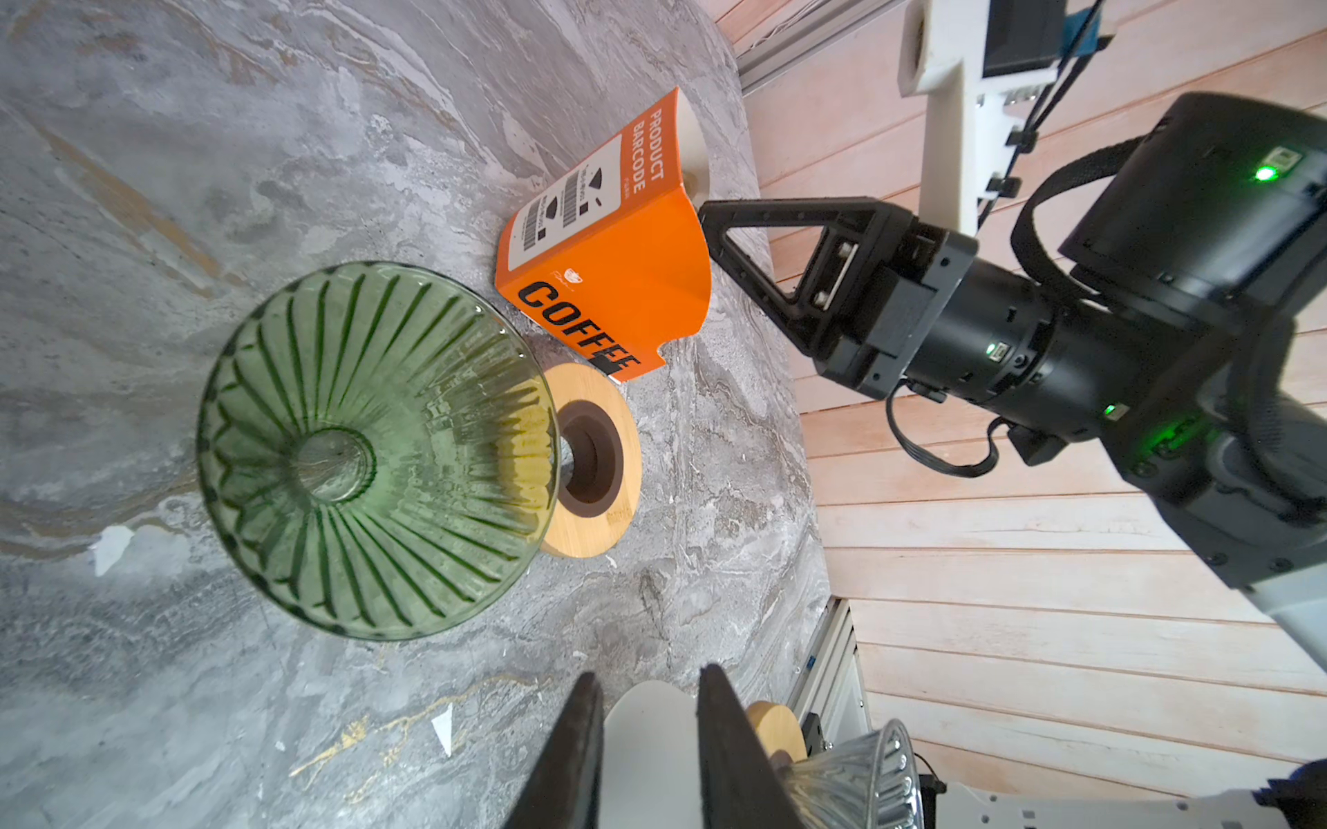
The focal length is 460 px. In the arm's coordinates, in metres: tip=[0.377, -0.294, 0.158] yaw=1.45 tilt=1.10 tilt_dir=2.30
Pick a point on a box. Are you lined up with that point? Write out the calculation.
Box: at (617, 273)
Spot straight below the gripper: (345, 637)
Offset right in the image ≈ 0.069 m
Offset up in the image ≈ 0.153 m
Image right, in the arm's axes = (cos(yaw), sin(yaw)) = (cos(1.45), sin(1.45)) = (0.121, 0.993)
Image up, in the arm's axes = (-sin(yaw), cos(yaw)) = (-0.993, 0.121)
Move = offset right × image right + offset up × image up = 0.069 × (0.121, 0.993) + 0.153 × (-0.993, 0.121) = (-0.144, 0.087) m
Target = tip + move = (0.377, -0.294) + (-0.144, 0.087) = (0.233, -0.207) m
Distance to move = √((-0.144)² + 0.087²) = 0.168 m
Lined up (within 0.02 m)? 0.168 ≥ 0.02, so no
